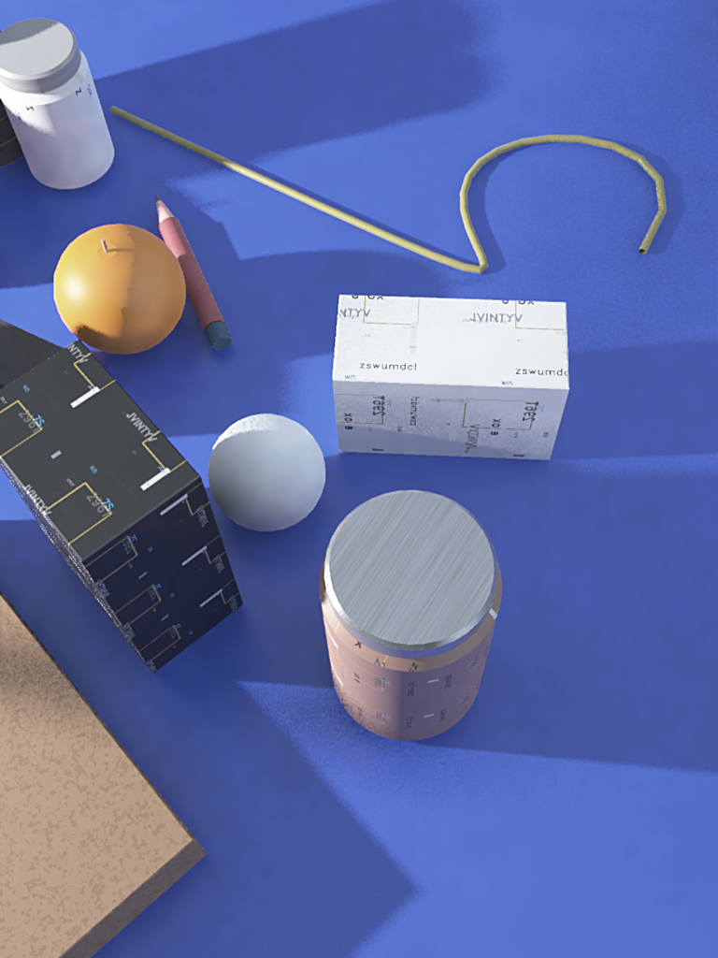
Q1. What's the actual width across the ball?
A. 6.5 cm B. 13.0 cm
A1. A

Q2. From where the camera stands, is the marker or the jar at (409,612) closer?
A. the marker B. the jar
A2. B

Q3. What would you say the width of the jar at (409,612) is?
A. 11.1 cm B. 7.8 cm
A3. B

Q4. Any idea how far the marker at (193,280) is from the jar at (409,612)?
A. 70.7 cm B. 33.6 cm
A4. B

